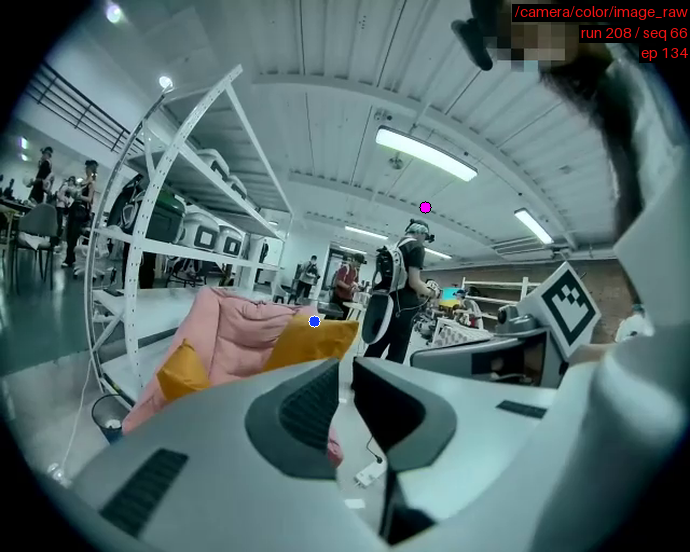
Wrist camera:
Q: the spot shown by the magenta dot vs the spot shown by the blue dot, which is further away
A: the spot shown by the magenta dot
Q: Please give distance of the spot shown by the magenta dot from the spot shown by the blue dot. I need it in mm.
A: 3320 mm
